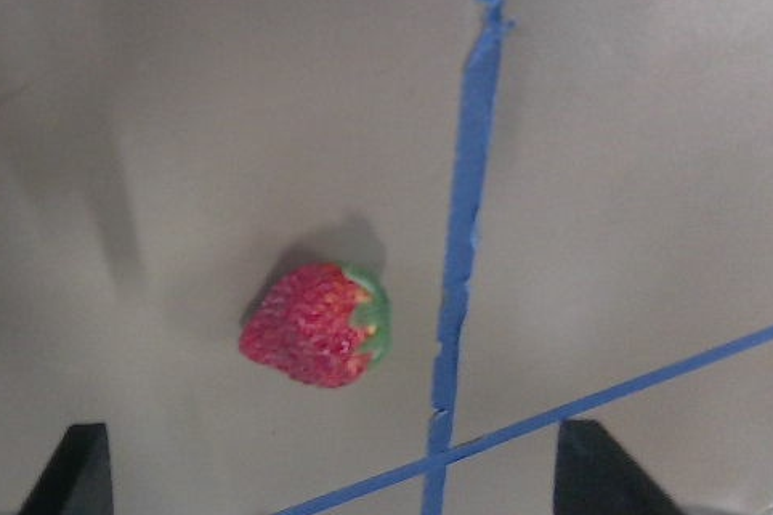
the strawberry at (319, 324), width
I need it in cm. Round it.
around 3 centimetres
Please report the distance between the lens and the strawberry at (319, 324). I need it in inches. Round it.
around 7 inches
